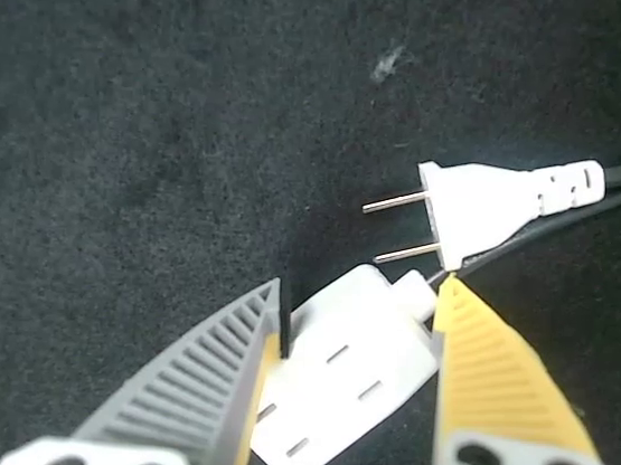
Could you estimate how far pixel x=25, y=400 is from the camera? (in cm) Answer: 14.7 centimetres
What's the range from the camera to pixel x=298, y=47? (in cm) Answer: 11.5 centimetres
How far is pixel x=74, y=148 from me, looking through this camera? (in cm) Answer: 12.5 centimetres
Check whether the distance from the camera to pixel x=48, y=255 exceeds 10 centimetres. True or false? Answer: true
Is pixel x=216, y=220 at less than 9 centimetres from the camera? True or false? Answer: false
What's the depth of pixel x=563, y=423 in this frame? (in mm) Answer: 82 millimetres
